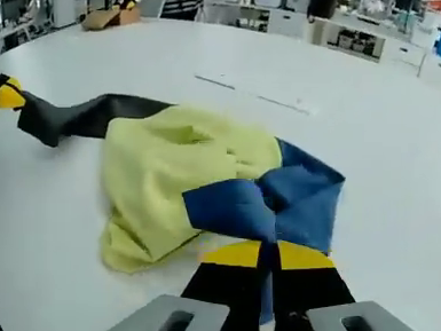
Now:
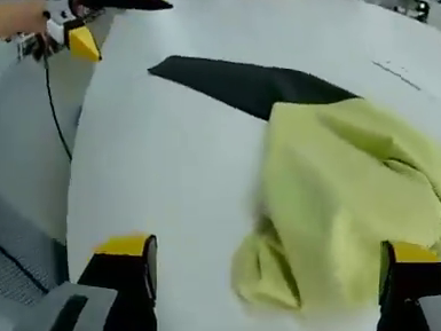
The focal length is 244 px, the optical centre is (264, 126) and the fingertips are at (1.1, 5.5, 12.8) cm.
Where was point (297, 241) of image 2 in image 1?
[129, 207]
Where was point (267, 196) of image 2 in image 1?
[109, 191]
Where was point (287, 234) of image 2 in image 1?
[123, 207]
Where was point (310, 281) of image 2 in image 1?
[146, 230]
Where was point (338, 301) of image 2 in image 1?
[169, 236]
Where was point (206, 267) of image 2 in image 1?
[79, 253]
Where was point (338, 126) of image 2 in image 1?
[154, 128]
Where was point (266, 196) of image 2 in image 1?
[109, 191]
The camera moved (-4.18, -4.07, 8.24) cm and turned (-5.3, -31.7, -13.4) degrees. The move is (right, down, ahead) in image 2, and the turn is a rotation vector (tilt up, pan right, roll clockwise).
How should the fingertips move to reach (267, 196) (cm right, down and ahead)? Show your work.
In image 1: (109, 191)
Lens distortion: significant, but it mostly cancels in the depth
With the camera's turn undone = (109, 191) rotated by (5.3, 31.7, 13.4) degrees = (255, 142)
Shift in y = 142 - 196 = -54 px
Pixels from centre = 142 - 126 = 16 px
Depth = (focal length × move down - pixels from centre × move ahead) / shift = (244 × (-4.07) - 16 × 8.24) / (-54) = (-993.08 - 131.84) / (-54) = -1124.92 / (-54) = 20.8 cm
Right of the camera ≈ 0.3 cm
Down from the camera ≈ 6.1 cm
From the fingertips = (right, down, depth) - fingertips = (0.3, 6.1, 20.8) - (1.1, 5.5, 12.8) = (-0.8, 0.6, 8.0) cm
Would the fingertips close on that exact spot? no
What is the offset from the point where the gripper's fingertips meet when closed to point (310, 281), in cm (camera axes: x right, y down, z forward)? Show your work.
In image 1: (146, 230)
Lens distortion: too large to triangulate
Depth ≈ 15.2 cm
Right of the camera ≈ 3.5 cm
Down from the camera ≈ 11.5 cm
From the fingertips = (right, down, depth) - fingertips = (3.5, 11.5, 15.2) - (1.1, 5.5, 12.8) = (2.4, 6.0, 2.4) cm
Would the fingertips close on that exact spot? no
